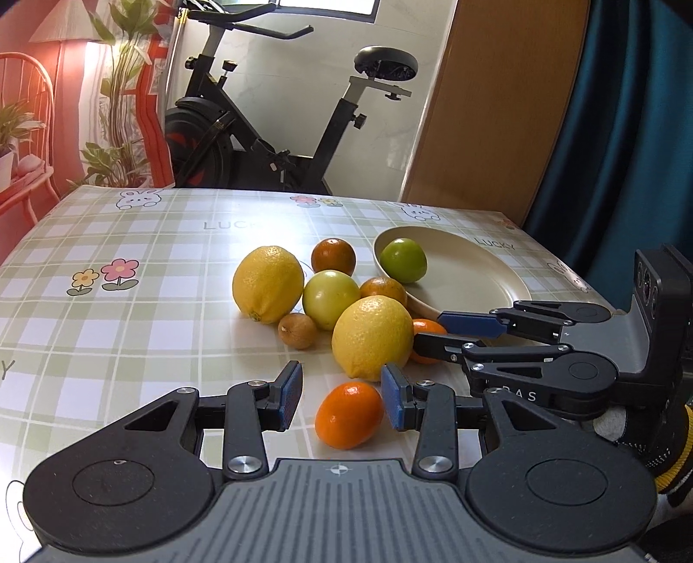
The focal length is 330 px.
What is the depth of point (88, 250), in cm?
27.8
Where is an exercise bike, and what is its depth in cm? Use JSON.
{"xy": [203, 122], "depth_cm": 99.2}
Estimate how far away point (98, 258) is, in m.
0.27
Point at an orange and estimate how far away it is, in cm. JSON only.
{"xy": [350, 415], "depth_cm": 16.9}
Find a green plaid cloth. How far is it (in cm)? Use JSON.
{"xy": [87, 352], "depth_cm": 18.5}
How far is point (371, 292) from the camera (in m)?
0.26
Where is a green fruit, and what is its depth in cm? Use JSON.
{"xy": [403, 259], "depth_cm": 31.7}
